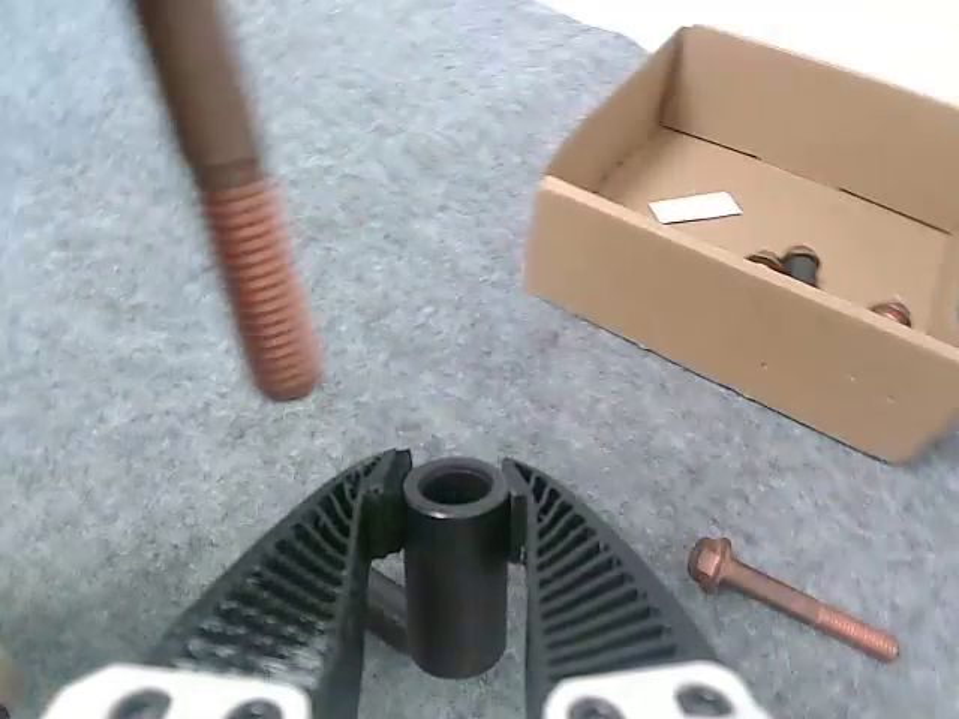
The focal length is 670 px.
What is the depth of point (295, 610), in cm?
8.8
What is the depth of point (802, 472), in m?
0.288
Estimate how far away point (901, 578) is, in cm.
26.2
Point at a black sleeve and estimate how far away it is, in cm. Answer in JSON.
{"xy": [453, 562], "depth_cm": 12.0}
